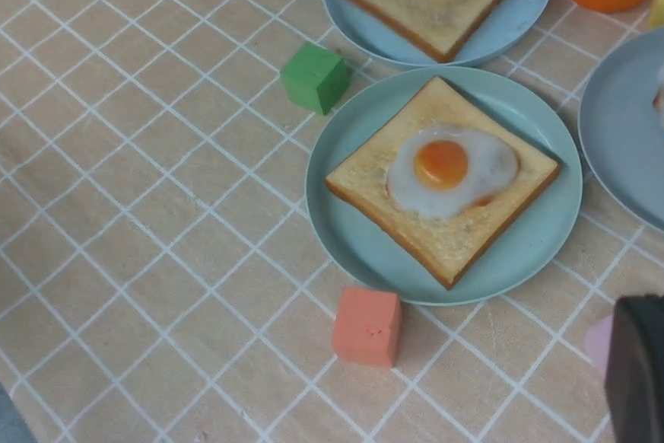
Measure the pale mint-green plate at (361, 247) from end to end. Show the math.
Actual span ≈ 19.0 cm
Edges: (306, 186), (582, 186)
Span in the image = 582 − 306 = 276 px
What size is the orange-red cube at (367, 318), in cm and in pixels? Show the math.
Actual span ≈ 4.5 cm
Edges: (360, 363), (373, 290)
Span in the image = √((373 − 360)² + (363 − 290)²) = 74 px
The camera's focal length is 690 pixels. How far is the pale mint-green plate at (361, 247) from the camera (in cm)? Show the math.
Distance from the camera = focal length × actual span / span in the image = 690 × 19.0 / 276 = 47.5 cm
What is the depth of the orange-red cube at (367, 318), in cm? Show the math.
Distance from the camera = focal length × actual span / span in the image = 690 × 4.5 / 74 = 42.0 cm
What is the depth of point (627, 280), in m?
0.440
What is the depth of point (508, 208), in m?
0.457
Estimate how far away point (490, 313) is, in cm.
44.0
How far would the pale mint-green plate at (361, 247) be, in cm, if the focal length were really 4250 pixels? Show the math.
Distance from the camera = focal length × actual span / span in the image = 4250 × 19.0 / 276 = 292.6 cm
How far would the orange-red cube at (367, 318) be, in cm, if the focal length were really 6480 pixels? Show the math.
Distance from the camera = focal length × actual span / span in the image = 6480 × 4.5 / 74 = 394.1 cm
